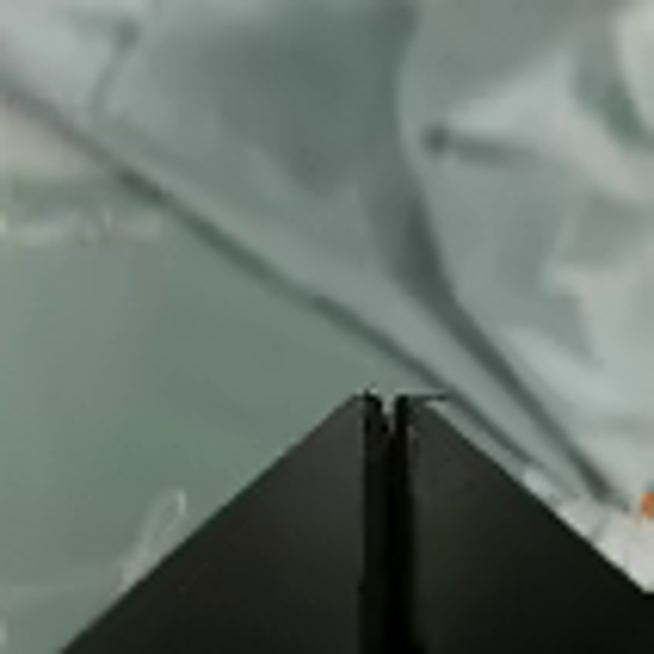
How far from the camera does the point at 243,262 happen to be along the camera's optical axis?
508mm

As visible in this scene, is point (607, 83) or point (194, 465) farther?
point (607, 83)

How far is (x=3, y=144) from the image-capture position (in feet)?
1.57

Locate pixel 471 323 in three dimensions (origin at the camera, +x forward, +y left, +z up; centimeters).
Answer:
(54.6, -5.3, 0.1)

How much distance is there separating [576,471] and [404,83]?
0.520ft

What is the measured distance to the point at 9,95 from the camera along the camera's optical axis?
48.2 cm

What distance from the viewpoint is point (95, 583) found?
18.00 inches

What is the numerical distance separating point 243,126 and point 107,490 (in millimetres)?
138

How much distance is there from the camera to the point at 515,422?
546 mm

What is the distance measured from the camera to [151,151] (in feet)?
1.65

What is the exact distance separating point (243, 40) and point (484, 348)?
0.468ft

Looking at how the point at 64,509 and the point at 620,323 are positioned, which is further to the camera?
the point at 620,323

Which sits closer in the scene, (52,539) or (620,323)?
(52,539)

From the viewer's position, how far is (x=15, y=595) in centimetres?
44.5

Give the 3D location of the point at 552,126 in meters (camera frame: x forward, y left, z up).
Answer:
(0.588, -0.090, 0.080)

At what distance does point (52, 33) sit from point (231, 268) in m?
0.10

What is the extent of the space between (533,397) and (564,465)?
2.8 centimetres

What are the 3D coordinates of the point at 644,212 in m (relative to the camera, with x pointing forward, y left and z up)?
(0.600, -0.130, 0.047)

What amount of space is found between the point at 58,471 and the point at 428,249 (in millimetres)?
163

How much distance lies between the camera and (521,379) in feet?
1.81

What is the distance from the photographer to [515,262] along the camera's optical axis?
1.848 ft
